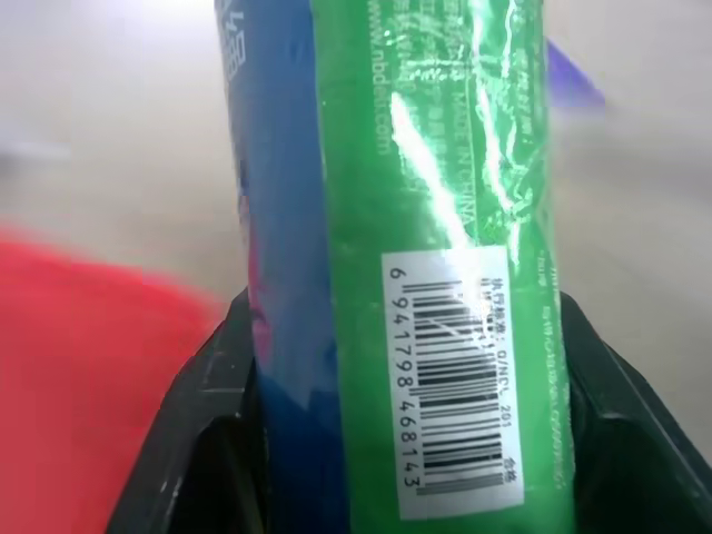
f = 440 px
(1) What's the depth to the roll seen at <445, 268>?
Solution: Approximately 5.6 cm.
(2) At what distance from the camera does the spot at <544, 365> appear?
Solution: Close to 5.8 cm.
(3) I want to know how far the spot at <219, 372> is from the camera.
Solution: 6.5 cm or so.
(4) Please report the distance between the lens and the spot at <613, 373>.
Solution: Somewhere near 6.4 cm.
